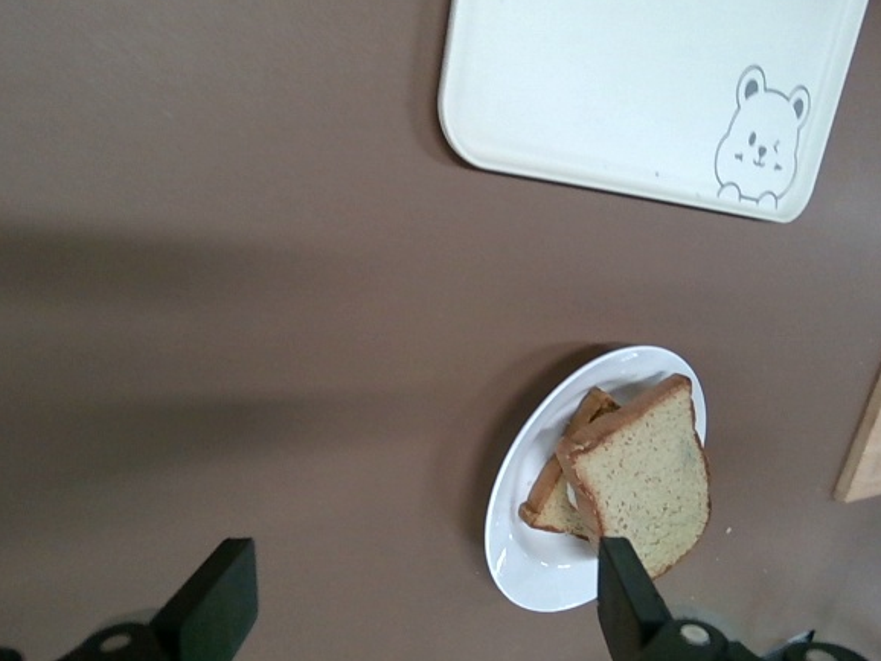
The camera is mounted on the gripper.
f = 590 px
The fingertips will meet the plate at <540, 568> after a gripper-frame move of 6.8cm right, 15.0cm down and 28.1cm forward.
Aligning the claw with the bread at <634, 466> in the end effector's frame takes 12.9cm right and 5.7cm down.
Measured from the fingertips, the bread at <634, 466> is 28.3cm away.
